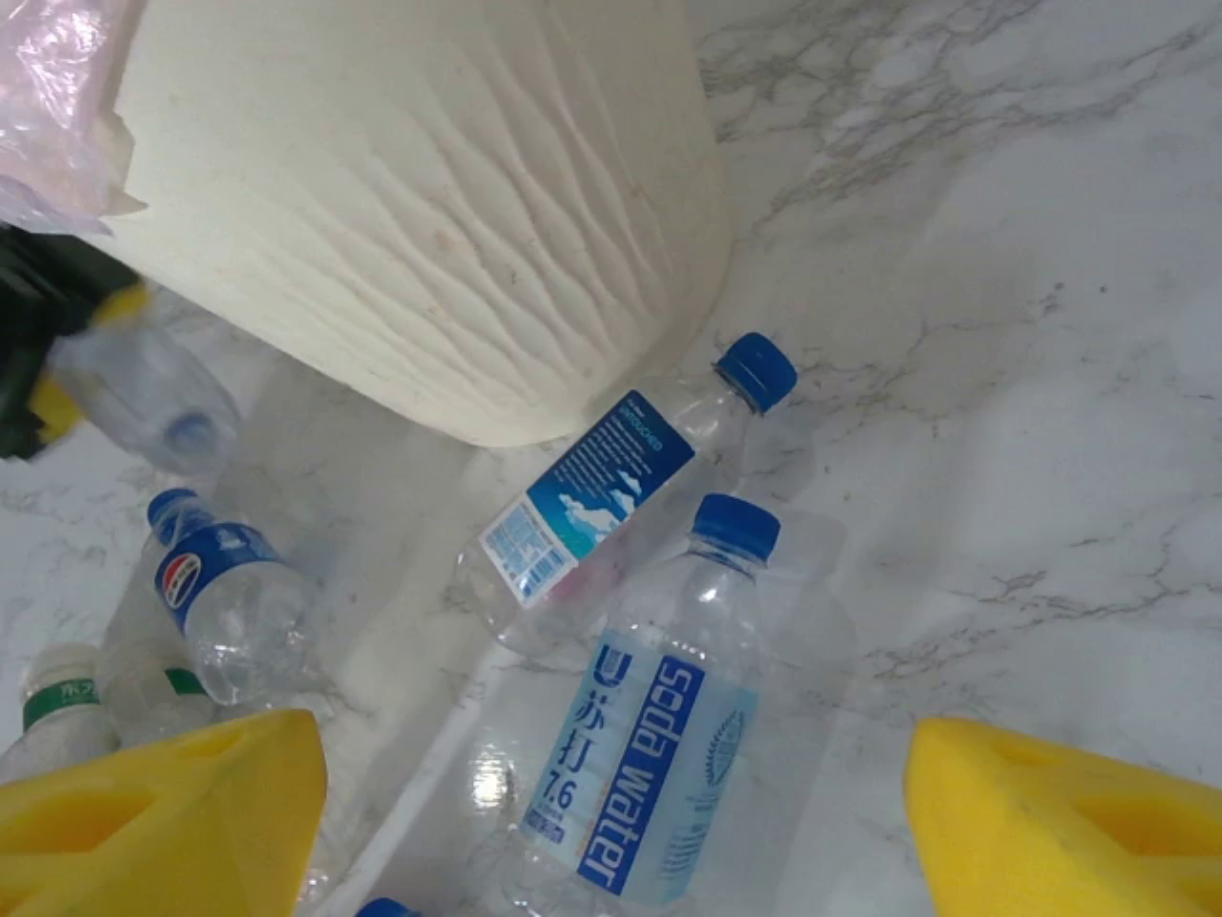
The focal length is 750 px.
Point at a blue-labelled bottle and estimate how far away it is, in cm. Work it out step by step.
Pixel: (600, 514)
Endpoints: (487, 625), (777, 348)
Span in pixels = sqrt((777 - 487)^2 + (625 - 348)^2) = 401 px
True span ≈ 16.1 cm
Distance = focal length * true span / span in pixels = 750 * 16.1 / 401 = 30.1 cm
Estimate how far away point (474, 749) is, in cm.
33.3
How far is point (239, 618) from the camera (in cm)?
34.4
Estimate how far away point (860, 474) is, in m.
0.313
